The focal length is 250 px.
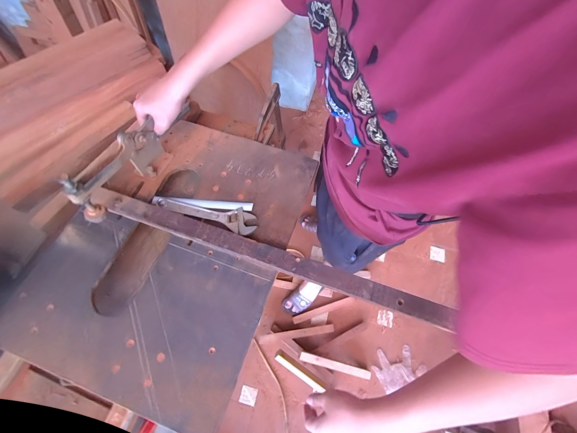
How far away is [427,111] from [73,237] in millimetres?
583

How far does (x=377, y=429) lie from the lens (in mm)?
321

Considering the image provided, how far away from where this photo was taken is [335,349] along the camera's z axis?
1.113 metres

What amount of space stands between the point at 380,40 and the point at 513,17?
0.290ft

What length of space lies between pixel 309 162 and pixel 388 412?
0.421 meters

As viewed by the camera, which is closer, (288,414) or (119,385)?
(119,385)

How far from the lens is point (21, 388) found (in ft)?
1.330

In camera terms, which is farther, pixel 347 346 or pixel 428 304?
pixel 347 346

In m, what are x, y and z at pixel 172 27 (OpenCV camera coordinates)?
(-0.533, -0.869, 1.166)

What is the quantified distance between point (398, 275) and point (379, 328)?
0.270m

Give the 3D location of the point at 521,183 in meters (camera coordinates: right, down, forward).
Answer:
(0.115, -0.016, 0.125)

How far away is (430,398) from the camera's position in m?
0.287

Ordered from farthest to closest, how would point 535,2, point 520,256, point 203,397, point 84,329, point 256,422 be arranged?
point 256,422 > point 84,329 > point 203,397 > point 520,256 > point 535,2

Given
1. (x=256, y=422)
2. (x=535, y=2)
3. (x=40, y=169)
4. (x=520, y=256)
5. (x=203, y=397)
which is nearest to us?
(x=535, y=2)

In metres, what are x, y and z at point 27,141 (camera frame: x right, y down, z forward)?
(-0.586, -0.169, 0.570)

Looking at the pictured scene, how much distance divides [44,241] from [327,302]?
104.9 centimetres

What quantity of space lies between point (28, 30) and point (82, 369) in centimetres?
217.5

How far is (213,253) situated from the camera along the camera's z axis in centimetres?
45.6

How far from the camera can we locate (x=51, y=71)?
0.570m

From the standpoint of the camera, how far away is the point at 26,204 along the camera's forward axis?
538 mm

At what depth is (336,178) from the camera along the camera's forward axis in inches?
18.50

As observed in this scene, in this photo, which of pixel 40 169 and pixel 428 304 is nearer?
pixel 428 304

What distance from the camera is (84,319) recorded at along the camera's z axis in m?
0.412
